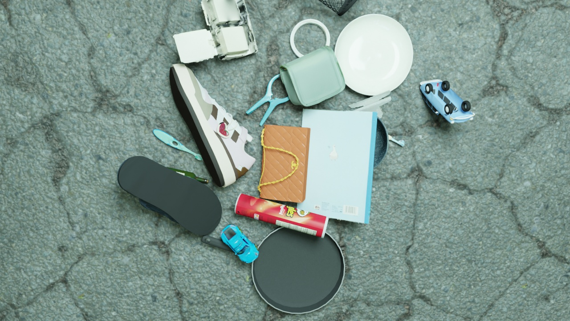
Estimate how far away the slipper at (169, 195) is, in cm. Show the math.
Edge pixels: (119, 167), (220, 221)
True size parallel to the image plane ≈ 26.0 cm
Size in the image = √((220 − 119)² + (221 − 167)²) = 115 px
Focal length ≈ 410 px
Distance from the camera = focal length × true size / size in the image = 410 × 26.0 / 115 = 92.7 cm
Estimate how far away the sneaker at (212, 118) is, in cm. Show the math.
Edge pixels: (173, 63), (233, 183)
True size parallel to the image plane ≈ 30.2 cm
Size in the image = √((233 − 173)² + (183 − 63)²) = 134 px
Distance from the camera = focal length × true size / size in the image = 410 × 30.2 / 134 = 92.4 cm
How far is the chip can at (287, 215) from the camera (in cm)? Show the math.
Edge pixels: (235, 202), (326, 227)
True size parallel to the image plane ≈ 22.0 cm
Size in the image = √((326 − 235)² + (227 − 202)²) = 94 px
Distance from the camera = focal length × true size / size in the image = 410 × 22.0 / 94 = 96.0 cm
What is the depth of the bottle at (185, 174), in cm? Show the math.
Edge pixels: (168, 167), (208, 183)
True size parallel to the image plane ≈ 10.2 cm
Size in the image = √((208 − 168)² + (183 − 167)²) = 43 px
Distance from the camera = focal length × true size / size in the image = 410 × 10.2 / 43 = 97.3 cm
